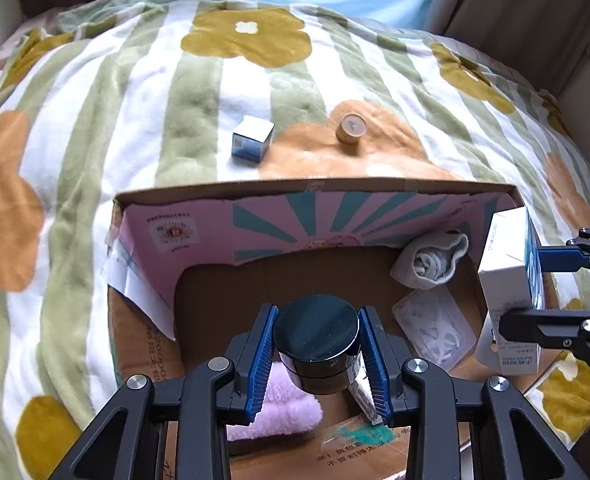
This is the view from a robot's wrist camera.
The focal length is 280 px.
what depth is point x=260, y=21 at
(Unit: centimeters) A rough figure will do. 46 centimetres.
Do you see a small blue cube box anywhere? Yes.
Can you estimate how far point x=357, y=62 is from point x=405, y=170? (Unit: centimeters) A rough figure will do. 28 centimetres.
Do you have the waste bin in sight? No.
How far away does the pink cloth sit from the point where this was shot? (Unit: centimeters) A rough figure will do. (Use absent if it's out of view.) 16 centimetres.
Which is the more faraway one, the black round jar or point x=256, y=282? (Use absent if it's out of view.) Point x=256, y=282.
Range to the rolled grey sock? (Unit: centimeters) A rough figure will do. (Use absent if it's out of view.) 22 centimetres.
